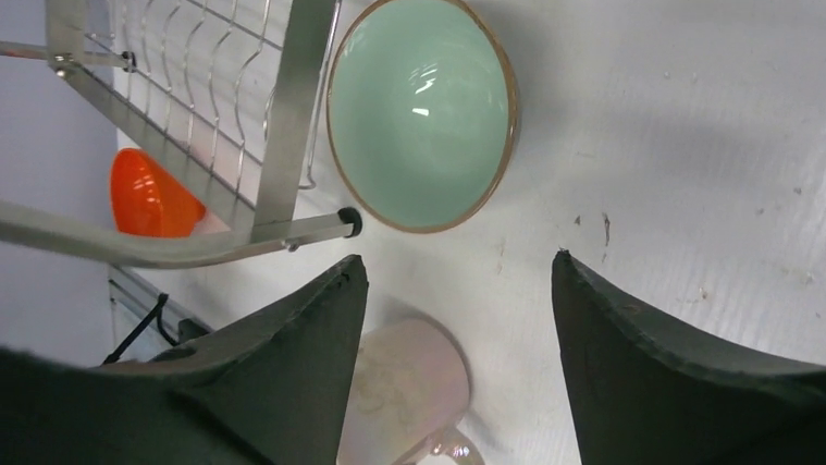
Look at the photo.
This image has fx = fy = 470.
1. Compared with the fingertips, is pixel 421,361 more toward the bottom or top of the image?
bottom
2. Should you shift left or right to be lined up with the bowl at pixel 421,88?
left
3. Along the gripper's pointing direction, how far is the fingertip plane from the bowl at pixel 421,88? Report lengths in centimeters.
14.9
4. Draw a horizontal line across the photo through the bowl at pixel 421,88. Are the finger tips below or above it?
below
